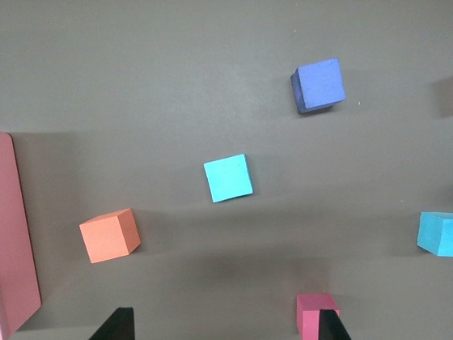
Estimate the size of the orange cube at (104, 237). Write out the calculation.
Actual span ≈ 8.3 cm
Endpoints: (84, 243), (137, 229)
Span in the image = √((137 - 84)² + (243 - 229)²) = 55 px
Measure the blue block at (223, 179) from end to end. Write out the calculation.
Actual span ≈ 6.2 cm
Endpoints: (208, 183), (249, 173)
Span in the image = √((249 - 208)² + (183 - 173)²) = 42 px
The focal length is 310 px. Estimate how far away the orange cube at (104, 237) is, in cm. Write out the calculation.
Depth = focal length · actual span / span in the image = 310 · 8.3 / 55 = 46.8 cm
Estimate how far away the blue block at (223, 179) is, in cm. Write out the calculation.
Depth = focal length · actual span / span in the image = 310 · 6.2 / 42 = 45.8 cm
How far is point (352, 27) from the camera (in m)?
0.487
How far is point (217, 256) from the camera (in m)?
0.541
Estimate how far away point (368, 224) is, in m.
0.536
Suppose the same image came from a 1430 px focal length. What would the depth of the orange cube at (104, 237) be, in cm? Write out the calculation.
Depth = focal length · actual span / span in the image = 1430 · 8.3 / 55 = 215.8 cm
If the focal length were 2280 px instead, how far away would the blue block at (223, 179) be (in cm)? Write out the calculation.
Depth = focal length · actual span / span in the image = 2280 · 6.2 / 42 = 336.6 cm
